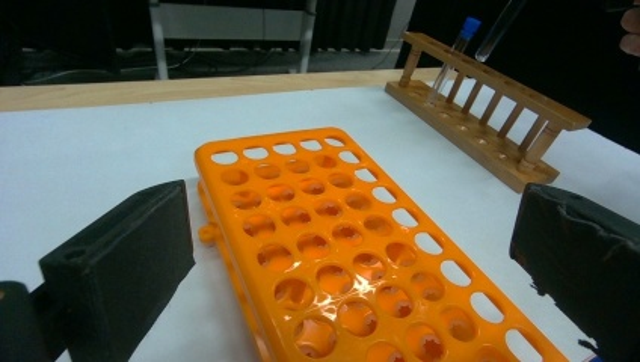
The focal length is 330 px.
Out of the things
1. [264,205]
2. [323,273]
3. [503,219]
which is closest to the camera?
[323,273]

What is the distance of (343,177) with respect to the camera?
233 mm

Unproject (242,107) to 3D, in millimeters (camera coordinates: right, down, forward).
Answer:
(-90, -85, 378)

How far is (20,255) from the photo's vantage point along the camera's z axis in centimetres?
19.6

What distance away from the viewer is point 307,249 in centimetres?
18.0

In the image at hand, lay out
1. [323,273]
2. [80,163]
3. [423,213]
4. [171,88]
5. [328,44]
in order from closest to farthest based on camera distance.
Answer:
[323,273] < [423,213] < [80,163] < [171,88] < [328,44]

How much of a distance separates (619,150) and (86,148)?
2.184 feet

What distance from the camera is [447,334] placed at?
0.15 meters

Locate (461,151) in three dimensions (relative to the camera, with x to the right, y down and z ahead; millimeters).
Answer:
(168, -36, 389)

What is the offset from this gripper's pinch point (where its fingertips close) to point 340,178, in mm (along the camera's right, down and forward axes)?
(5, -10, 120)

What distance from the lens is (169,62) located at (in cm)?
183.0

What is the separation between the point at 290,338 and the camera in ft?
0.45

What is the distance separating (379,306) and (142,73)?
1940mm

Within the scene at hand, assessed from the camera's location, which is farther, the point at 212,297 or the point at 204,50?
the point at 204,50

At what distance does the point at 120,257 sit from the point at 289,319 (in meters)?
0.10

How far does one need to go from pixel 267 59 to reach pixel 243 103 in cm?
190.2

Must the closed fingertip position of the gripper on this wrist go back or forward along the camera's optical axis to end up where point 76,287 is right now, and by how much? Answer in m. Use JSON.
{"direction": "back", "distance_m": 0.060}

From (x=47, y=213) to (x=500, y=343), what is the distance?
0.28m

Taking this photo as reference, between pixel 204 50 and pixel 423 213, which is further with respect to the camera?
pixel 204 50

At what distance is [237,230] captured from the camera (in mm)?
177

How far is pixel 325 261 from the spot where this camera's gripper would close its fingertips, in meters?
0.07

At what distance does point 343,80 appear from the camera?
543 mm

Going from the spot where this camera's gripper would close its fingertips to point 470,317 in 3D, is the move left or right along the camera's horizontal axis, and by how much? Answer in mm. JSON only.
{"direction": "right", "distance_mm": 65}

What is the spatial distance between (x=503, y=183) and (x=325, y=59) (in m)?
2.21

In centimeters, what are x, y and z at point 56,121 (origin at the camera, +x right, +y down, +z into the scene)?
(-24.2, -5.5, 29.8)

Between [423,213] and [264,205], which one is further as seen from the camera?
[423,213]

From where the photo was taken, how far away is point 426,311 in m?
0.16
